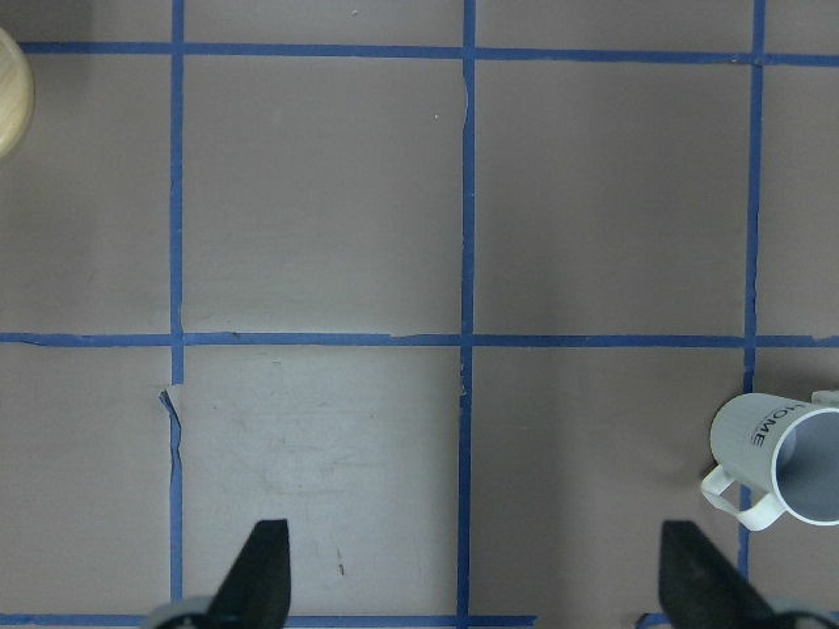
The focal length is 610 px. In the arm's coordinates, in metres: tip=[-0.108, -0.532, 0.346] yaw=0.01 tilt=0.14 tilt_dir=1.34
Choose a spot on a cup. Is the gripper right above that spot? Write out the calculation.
Cup: at (774, 444)
Spot straight below the gripper: (428, 394)
Gap right in the picture ≈ 0.238 m
Gap up in the picture ≈ -0.030 m
Picture right, in the arm's axes = (cos(yaw), sin(yaw)) = (cos(0.01), sin(0.01)) = (1.000, 0.010)
Picture up, in the arm's axes = (-sin(yaw), cos(yaw)) = (-0.010, 1.000)
Move = gap right · picture right + gap up · picture up = 0.238 · (1.000, 0.010) + (-0.030) · (-0.010, 1.000) = (0.238, -0.028) m
New position = tip + move = (-0.108, -0.532) + (0.238, -0.028) = (0.130, -0.560) m
Distance to move = √(0.238² + (-0.028)²) = 0.240 m
Lined up (within 0.02 m)? 0.240 ≥ 0.02, so no
